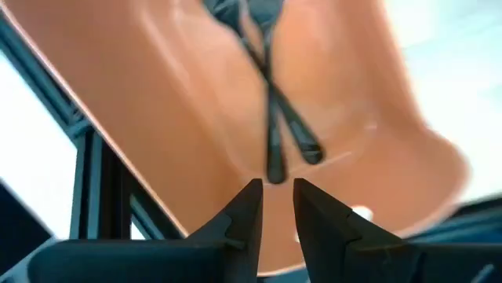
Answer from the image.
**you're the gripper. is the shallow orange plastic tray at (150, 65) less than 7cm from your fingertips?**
No.

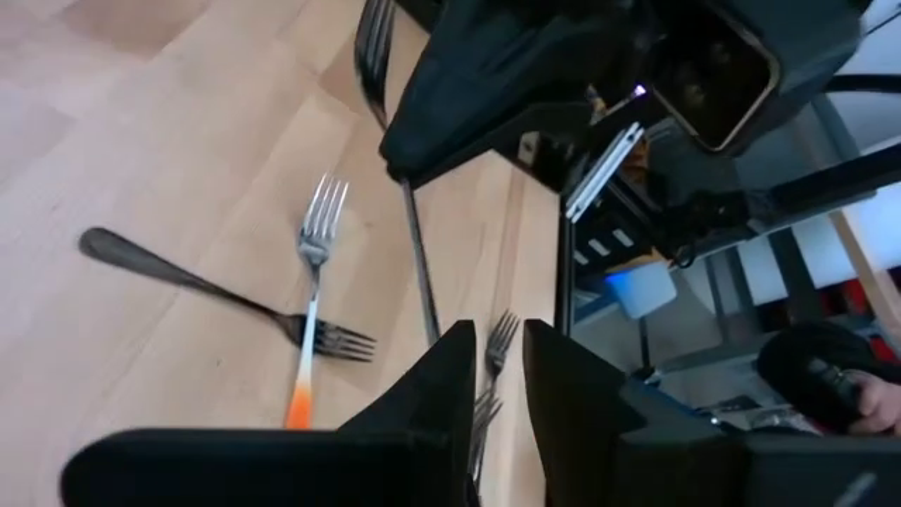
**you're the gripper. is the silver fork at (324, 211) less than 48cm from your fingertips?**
Yes.

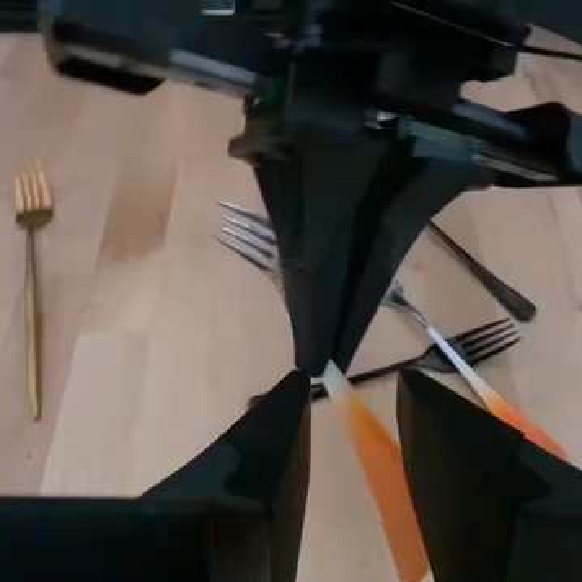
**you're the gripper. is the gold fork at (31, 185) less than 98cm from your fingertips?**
Yes.

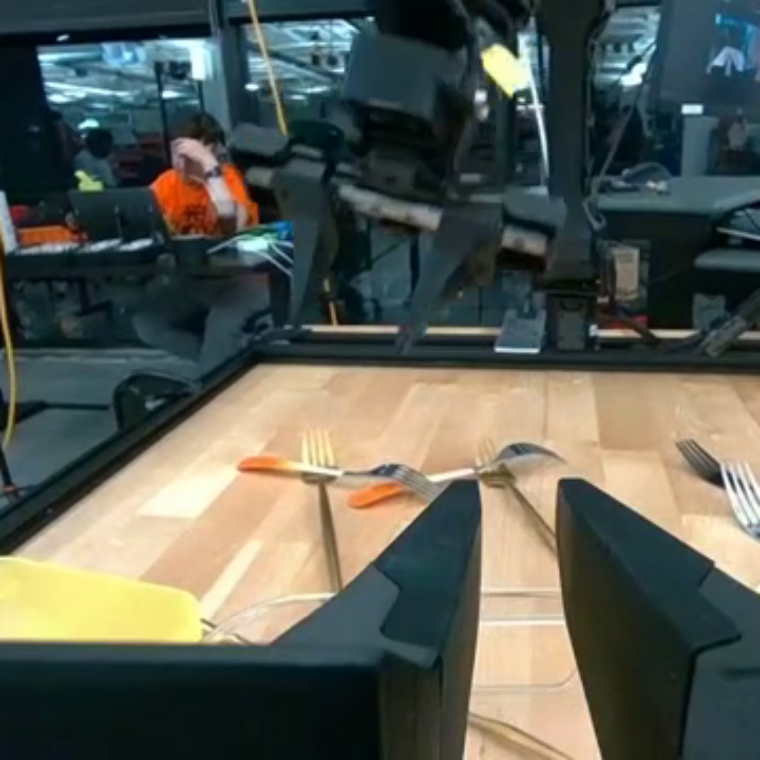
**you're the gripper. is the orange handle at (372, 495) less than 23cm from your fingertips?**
No.

